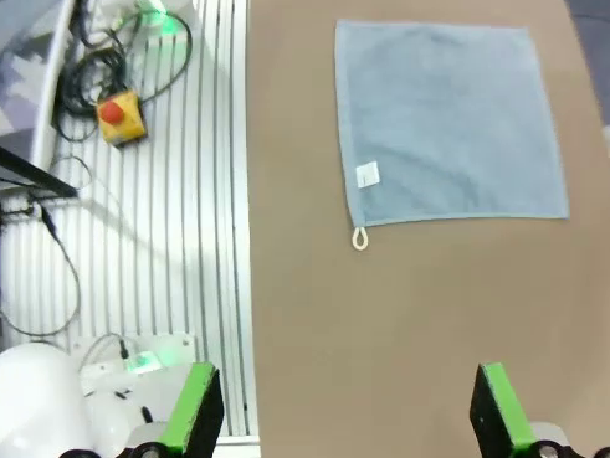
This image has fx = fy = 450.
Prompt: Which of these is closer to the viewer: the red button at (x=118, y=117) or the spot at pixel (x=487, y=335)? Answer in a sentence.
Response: The spot at pixel (x=487, y=335) is the nearer one.

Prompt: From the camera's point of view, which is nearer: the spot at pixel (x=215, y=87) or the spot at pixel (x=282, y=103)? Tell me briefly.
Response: The spot at pixel (x=282, y=103), I think.

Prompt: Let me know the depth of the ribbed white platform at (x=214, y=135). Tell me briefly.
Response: Maybe 80.3 cm.

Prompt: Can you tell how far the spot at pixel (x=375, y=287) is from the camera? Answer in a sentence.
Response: It's about 60.7 cm away.

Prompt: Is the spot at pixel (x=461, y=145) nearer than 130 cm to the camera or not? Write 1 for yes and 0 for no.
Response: 1

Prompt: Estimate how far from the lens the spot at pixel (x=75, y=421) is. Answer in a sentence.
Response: The spot at pixel (x=75, y=421) sits about 35.7 cm away.

